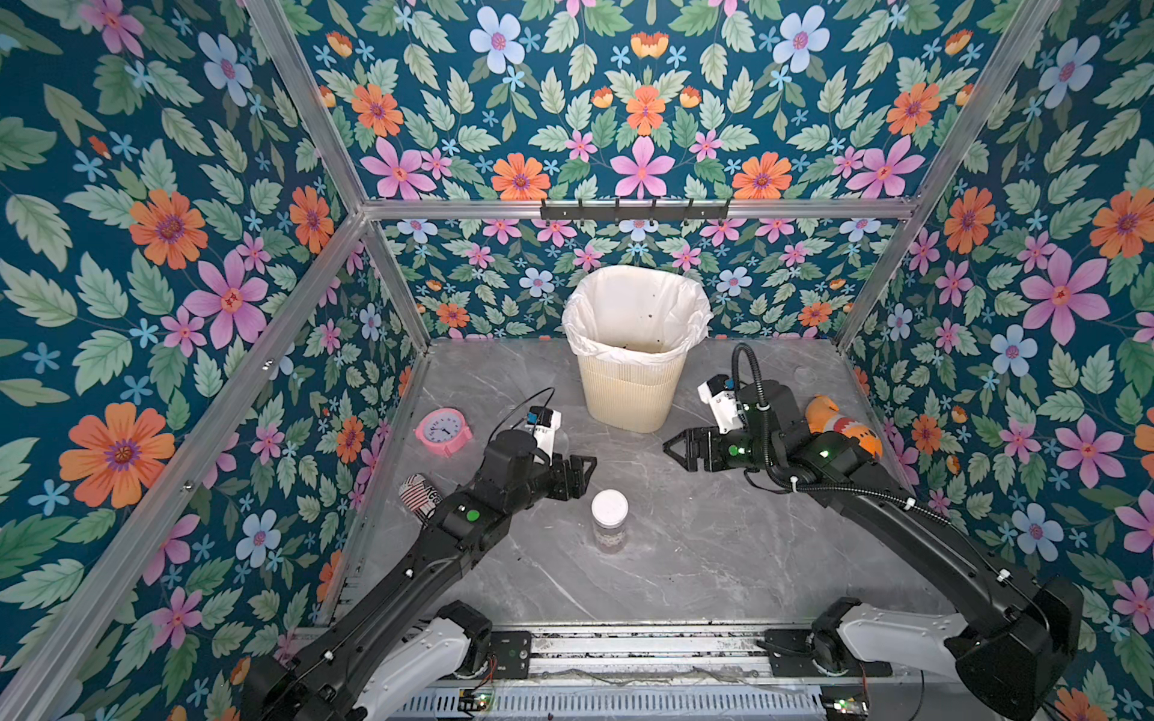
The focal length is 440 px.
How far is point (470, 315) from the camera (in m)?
1.19
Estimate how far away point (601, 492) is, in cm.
77.1
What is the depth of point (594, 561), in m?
0.86
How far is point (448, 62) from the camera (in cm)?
74.9
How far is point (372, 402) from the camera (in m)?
1.04
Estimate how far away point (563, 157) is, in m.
0.87
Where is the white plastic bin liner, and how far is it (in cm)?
(634, 315), 99.3 cm
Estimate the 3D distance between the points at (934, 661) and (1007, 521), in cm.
42.8
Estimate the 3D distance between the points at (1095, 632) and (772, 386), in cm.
59.6
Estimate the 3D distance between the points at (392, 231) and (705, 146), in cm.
70.3
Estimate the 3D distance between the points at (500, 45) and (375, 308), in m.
0.62
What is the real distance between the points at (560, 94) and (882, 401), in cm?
100.6
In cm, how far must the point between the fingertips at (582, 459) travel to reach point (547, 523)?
21.4
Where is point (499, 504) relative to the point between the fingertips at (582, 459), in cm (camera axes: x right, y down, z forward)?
-9.6, 2.4, -19.8
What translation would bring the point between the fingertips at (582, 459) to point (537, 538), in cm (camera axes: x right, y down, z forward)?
-9.8, 17.8, 10.9
